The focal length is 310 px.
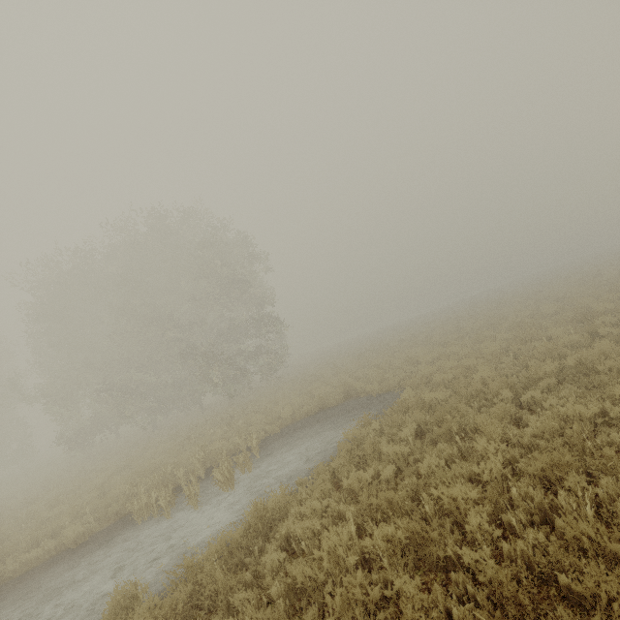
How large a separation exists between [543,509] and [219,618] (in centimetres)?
462

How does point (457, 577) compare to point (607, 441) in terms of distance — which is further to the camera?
point (607, 441)

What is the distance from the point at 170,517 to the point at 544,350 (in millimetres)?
11980

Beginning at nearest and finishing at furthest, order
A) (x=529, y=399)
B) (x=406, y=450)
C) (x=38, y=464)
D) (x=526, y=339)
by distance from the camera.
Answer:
1. (x=406, y=450)
2. (x=529, y=399)
3. (x=526, y=339)
4. (x=38, y=464)

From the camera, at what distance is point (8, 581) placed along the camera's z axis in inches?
328

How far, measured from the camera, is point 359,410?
12.4 m

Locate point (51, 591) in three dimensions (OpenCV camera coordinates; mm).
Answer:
(-5963, 6500, 7160)

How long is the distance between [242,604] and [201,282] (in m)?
20.3

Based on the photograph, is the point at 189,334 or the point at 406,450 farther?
the point at 189,334

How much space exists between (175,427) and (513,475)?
22.2 m

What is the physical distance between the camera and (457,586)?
3.61 meters

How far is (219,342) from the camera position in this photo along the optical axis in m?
23.7

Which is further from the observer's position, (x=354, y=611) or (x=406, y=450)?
(x=406, y=450)

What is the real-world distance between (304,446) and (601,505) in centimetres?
799

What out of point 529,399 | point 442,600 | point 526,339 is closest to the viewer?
point 442,600

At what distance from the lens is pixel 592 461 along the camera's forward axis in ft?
14.7

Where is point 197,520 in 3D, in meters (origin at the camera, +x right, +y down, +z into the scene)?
(-2.95, 5.50, 8.09)

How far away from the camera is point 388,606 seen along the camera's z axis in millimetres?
3768

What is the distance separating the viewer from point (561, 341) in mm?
9859

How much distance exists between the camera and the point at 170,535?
782 cm

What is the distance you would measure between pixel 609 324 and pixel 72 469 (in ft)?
94.7

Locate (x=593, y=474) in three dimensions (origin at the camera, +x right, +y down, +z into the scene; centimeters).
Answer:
(389, 225, 425)

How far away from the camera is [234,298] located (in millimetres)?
21953
